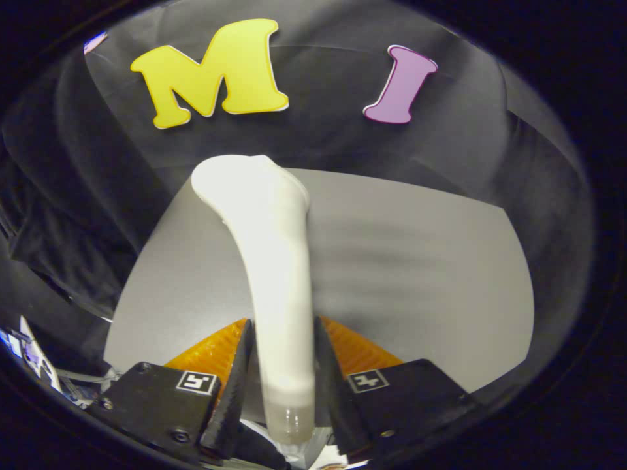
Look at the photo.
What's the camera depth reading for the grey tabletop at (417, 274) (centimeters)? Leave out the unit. 19.1
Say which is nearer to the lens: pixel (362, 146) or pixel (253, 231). pixel (253, 231)
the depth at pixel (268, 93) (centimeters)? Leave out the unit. 35.2
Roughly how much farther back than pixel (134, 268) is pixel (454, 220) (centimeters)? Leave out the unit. 8.8
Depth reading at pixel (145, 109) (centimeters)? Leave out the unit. 28.8
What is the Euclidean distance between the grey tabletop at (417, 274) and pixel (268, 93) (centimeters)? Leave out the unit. 46.3
